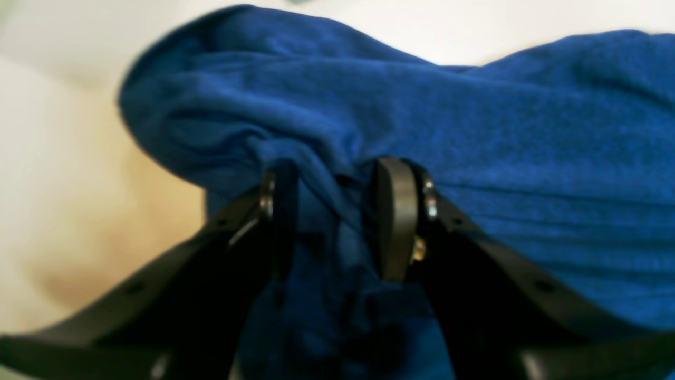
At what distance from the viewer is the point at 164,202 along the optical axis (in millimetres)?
131

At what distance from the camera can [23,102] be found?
14.6 cm

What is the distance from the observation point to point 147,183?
0.436ft

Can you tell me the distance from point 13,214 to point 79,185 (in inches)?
1.71

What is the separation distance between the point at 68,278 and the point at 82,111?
0.082 metres

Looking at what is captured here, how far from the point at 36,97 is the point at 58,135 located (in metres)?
0.026

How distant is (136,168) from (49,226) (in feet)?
0.179

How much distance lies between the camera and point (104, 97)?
140 millimetres

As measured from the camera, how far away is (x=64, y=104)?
0.468ft

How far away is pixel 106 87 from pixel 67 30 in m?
0.043

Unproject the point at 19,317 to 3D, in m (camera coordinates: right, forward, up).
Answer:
(-0.161, 0.138, -0.062)

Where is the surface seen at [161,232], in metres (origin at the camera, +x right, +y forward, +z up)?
(-0.084, 0.131, -0.018)

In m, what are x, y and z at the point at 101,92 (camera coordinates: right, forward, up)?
(-0.120, 0.141, 0.050)

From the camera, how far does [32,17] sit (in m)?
0.151

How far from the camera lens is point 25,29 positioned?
0.151 meters

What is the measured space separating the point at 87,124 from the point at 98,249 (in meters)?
0.062

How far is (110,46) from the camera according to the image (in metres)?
0.142

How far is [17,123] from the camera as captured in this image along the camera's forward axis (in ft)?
0.480
